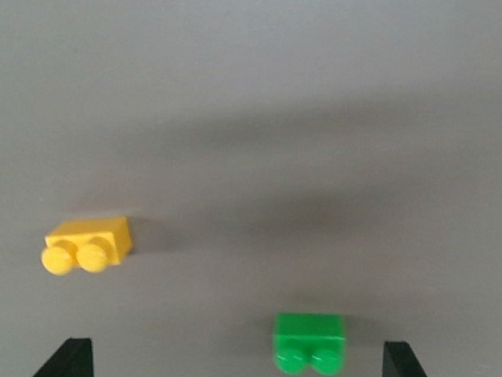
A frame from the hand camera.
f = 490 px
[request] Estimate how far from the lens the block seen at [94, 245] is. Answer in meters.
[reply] Roughly 0.41 m from the viewpoint.
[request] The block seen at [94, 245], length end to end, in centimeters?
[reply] Maybe 8 cm.
